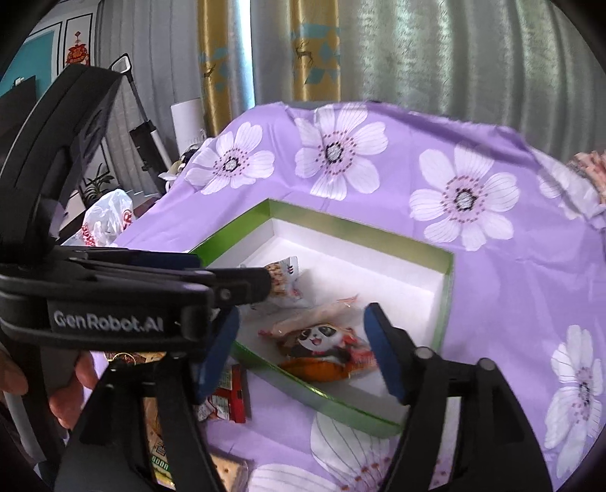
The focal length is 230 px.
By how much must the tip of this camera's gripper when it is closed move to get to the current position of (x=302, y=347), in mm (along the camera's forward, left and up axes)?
(33, 2, -38)

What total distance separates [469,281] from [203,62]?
134.8 cm

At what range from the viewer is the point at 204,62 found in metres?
0.81

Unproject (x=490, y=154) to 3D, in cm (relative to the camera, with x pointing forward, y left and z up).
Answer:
(32.2, -36.7, 18.2)

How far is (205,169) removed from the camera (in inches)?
21.93

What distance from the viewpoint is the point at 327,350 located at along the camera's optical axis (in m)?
0.16

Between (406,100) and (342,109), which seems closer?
(342,109)

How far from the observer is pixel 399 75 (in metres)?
0.64

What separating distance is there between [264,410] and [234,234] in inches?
8.47

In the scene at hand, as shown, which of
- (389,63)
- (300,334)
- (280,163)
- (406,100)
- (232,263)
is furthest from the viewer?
(406,100)

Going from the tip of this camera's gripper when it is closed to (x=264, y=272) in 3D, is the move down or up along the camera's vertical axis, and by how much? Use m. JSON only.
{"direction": "up", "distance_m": 0.024}

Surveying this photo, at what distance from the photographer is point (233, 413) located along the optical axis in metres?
0.16

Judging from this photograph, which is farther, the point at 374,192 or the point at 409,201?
the point at 374,192

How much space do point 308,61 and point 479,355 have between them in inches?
38.72

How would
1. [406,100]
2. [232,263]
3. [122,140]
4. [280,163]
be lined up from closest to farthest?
[232,263]
[280,163]
[406,100]
[122,140]

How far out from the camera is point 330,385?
0.19 meters

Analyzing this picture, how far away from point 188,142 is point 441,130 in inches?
41.95

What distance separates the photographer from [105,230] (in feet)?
1.89

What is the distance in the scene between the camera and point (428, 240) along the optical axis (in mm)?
350

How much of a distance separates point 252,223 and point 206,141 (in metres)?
0.48

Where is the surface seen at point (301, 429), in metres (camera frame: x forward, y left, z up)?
(0.154, 0.002, -0.157)

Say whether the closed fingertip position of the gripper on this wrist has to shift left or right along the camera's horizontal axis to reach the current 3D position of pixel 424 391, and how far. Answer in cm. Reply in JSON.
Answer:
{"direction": "right", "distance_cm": 3.6}

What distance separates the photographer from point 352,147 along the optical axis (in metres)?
0.45

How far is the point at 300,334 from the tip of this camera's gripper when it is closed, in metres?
0.05

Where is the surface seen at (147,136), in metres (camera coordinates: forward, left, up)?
(0.957, 0.861, 0.611)

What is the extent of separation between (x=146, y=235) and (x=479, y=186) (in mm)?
668

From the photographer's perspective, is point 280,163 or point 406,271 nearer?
point 406,271
